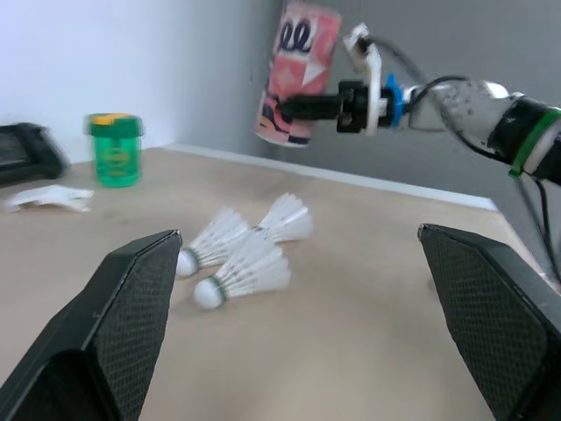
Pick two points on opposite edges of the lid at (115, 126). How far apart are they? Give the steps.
Real size ≈ 3.8 cm
Edges: (115, 113), (115, 138)
Size in pixels = 138 - 113 = 25 px
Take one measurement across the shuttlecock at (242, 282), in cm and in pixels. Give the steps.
Real size ≈ 7.3 cm
Edges: (219, 306), (279, 248)
Size in pixels = sqrt((279 - 219)^2 + (306 - 248)^2) = 83 px
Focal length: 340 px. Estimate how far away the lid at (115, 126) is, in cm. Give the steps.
Distance from the camera = focal length * real size / size in pixels = 340 * 3.8 / 25 = 51.7 cm
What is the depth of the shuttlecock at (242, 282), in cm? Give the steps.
Distance from the camera = focal length * real size / size in pixels = 340 * 7.3 / 83 = 29.9 cm
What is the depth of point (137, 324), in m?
0.07
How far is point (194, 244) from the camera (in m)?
0.34
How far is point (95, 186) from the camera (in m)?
0.54
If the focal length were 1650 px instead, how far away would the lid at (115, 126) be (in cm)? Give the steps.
Distance from the camera = focal length * real size / size in pixels = 1650 * 3.8 / 25 = 250.8 cm
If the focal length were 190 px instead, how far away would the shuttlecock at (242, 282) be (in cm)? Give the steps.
Distance from the camera = focal length * real size / size in pixels = 190 * 7.3 / 83 = 16.7 cm
